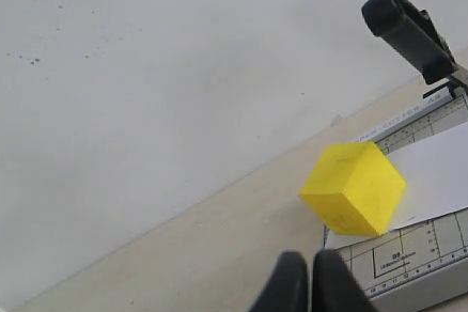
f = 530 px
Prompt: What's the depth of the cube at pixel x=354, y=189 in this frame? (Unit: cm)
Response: Roughly 44.1 cm.

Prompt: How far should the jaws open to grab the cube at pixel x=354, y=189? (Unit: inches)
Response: roughly 3.3 in

